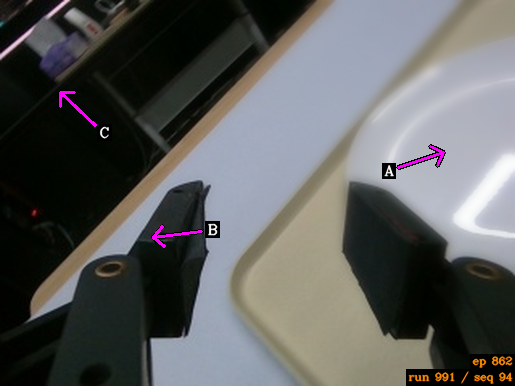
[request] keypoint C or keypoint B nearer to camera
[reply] Keypoint B.
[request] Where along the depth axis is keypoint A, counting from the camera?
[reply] 25.7 centimetres.
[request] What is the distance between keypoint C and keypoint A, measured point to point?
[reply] 107.5 centimetres.
